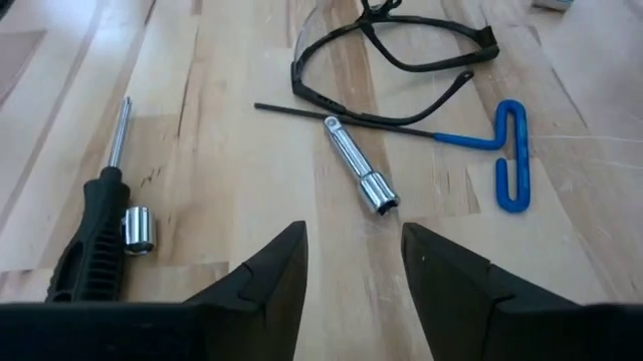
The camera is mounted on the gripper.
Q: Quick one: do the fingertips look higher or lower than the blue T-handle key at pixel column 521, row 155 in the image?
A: Lower.
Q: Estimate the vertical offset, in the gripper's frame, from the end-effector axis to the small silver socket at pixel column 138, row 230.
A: Down 25 mm.
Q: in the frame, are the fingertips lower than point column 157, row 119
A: Yes.
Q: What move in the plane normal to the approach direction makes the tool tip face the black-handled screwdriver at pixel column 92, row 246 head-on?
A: Left 120 mm and down 26 mm.
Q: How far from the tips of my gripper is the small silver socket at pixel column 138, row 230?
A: 120 mm.
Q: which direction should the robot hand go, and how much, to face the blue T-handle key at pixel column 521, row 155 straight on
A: Right 102 mm and up 5 mm.
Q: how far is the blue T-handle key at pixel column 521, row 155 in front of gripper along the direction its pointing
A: 84 mm.
